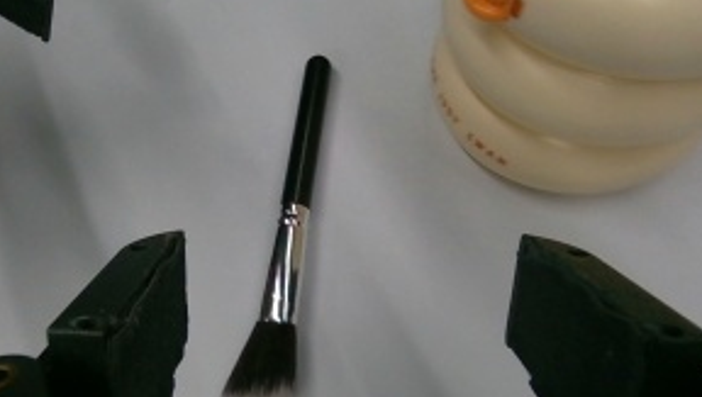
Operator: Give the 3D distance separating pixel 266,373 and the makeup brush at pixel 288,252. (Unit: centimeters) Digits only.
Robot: 4.7
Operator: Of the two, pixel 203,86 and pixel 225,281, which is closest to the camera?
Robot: pixel 225,281
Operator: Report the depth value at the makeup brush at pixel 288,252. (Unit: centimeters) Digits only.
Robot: 19.8
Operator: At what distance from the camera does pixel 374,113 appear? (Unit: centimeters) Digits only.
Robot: 23.2
